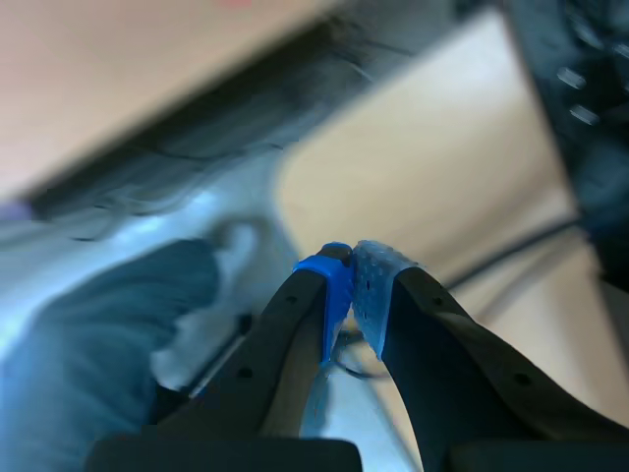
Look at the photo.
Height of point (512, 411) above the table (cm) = 28.7
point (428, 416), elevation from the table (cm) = 26.3
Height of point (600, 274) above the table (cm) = 0.0
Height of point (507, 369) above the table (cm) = 27.7
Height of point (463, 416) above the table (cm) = 27.5
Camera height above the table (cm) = 33.9
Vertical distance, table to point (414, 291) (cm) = 24.8
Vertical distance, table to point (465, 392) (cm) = 27.4
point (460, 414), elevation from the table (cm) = 27.4
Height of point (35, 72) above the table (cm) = 0.0
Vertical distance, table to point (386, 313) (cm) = 23.8
